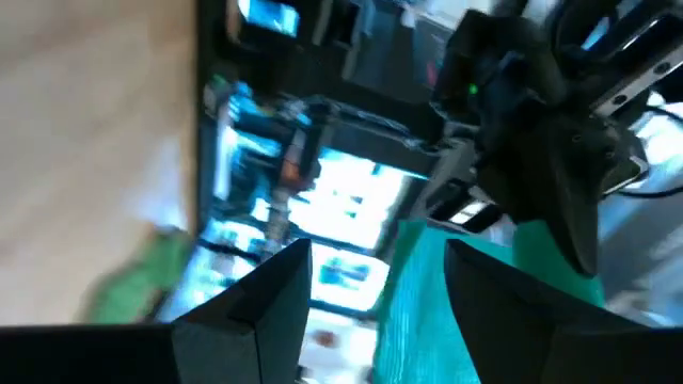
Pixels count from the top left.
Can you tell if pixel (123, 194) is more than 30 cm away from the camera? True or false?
true
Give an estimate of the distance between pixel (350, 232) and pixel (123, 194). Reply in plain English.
Roughly 392.7 cm.
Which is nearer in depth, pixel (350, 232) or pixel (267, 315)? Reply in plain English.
Closer: pixel (267, 315)
